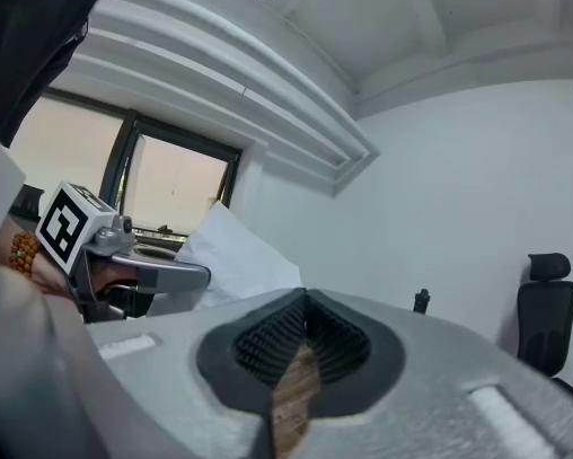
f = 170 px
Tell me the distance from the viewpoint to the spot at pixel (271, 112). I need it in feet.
3.7 feet.
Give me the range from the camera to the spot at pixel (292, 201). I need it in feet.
5.0 feet.
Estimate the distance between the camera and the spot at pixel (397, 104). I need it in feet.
4.2 feet.
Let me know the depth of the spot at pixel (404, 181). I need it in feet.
4.1 feet.
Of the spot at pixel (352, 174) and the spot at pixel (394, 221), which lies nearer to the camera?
The spot at pixel (394, 221).
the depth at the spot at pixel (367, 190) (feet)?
5.1 feet.
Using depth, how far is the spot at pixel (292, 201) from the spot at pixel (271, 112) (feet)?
2.6 feet.
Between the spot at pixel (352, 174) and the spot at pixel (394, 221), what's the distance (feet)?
2.3 feet.
